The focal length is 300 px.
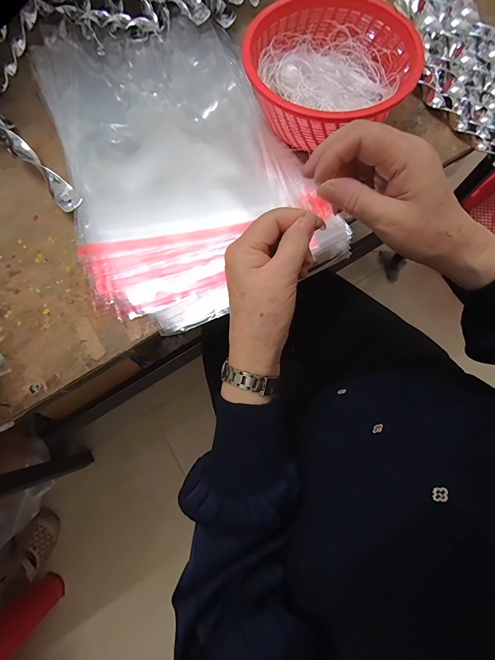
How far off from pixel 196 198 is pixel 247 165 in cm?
7.0

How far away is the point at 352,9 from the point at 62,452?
1058 millimetres

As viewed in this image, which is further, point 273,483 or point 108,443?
point 108,443

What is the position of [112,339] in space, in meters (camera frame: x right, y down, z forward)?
(-0.136, 0.009, 0.316)

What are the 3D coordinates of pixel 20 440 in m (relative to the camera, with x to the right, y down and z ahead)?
(-0.552, 0.268, 0.780)

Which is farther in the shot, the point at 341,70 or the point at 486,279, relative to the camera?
the point at 341,70

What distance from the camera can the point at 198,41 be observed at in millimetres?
414

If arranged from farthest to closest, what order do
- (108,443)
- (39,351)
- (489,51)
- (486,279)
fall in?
(108,443), (489,51), (39,351), (486,279)

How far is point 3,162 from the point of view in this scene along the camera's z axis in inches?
14.57

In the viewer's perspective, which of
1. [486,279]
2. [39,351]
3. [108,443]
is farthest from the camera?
[108,443]

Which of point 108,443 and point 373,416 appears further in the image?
point 108,443

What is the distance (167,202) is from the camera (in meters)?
0.348

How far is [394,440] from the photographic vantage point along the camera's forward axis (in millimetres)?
372

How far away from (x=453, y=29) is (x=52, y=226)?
54.7 centimetres

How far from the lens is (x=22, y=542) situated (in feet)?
2.831

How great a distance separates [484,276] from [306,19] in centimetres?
36.0

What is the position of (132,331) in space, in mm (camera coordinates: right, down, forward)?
(-117, 1, 318)

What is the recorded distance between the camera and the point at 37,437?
0.808 meters

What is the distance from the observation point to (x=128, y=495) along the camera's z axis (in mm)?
1075

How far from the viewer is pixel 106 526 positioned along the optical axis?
39.62 inches

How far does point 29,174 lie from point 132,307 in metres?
0.222

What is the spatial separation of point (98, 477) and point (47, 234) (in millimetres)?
932

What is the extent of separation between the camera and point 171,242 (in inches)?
12.96
